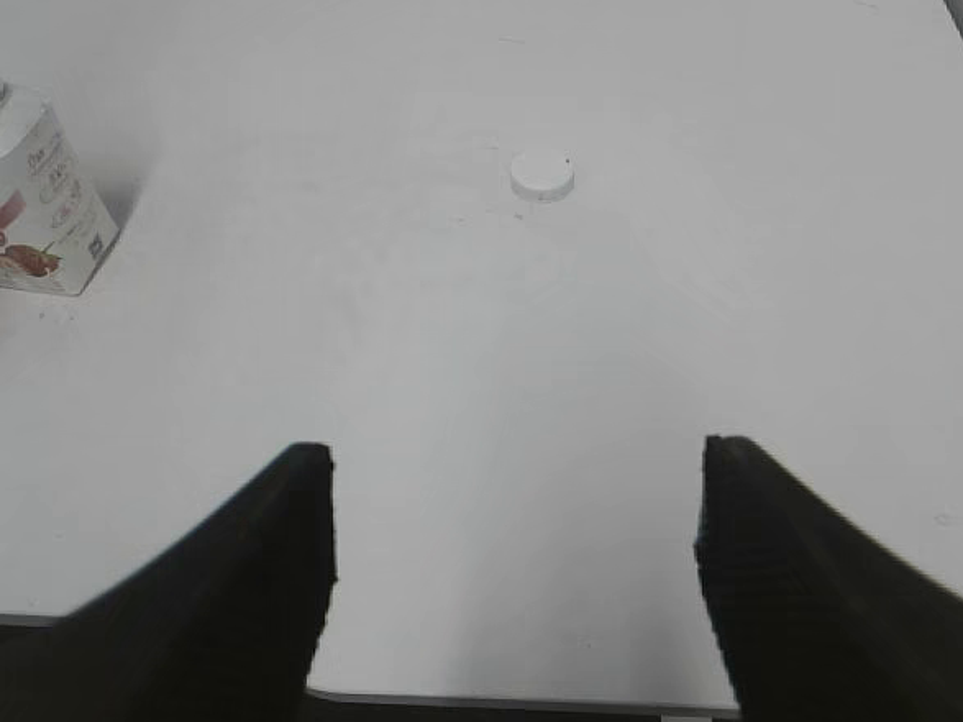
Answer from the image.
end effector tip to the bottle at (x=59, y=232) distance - 366 millimetres
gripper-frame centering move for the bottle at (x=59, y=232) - 220 millimetres left / 48 millimetres down
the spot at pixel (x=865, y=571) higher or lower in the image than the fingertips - lower
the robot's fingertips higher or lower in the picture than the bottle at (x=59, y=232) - lower
